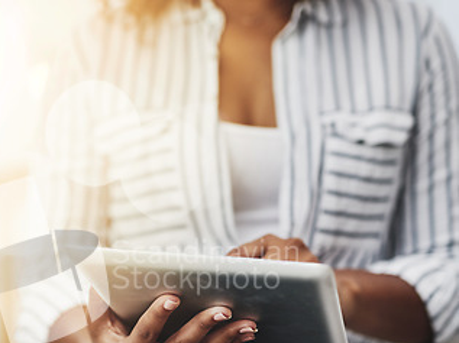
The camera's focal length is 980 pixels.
Let me know the depth of the tablet. I need it in metres. Round it. Use a full sentence. In camera coordinates, the tablet has a depth of 0.78 metres.
depth of the point at x=359, y=316
I need it in metres. Round it. Use a full sentence. Measured from the camera, the point at x=359, y=316 is 1.00 metres away.
What's the range from the camera to the point at x=387, y=133 in metres? Round it. Use a full sentence. Looking through the camera, the point at x=387, y=133 is about 1.11 metres away.
So how far is the point at x=159, y=225 from the point at x=387, y=133 in metres? Round it. Use a full sentence. The estimated distance from the point at x=387, y=133 to the point at x=159, y=225 is 0.28 metres.
Could you estimate how far the point at x=51, y=100 is from the camera in metres? Round it. Use a full sentence. The range from the camera to the point at x=51, y=100 is 1.16 metres.
How far off is the point at x=159, y=225 from whoever took this picture in metres? Round it. Use a full sentence. Seen from the camera, the point at x=159, y=225 lies at a depth of 1.14 metres.
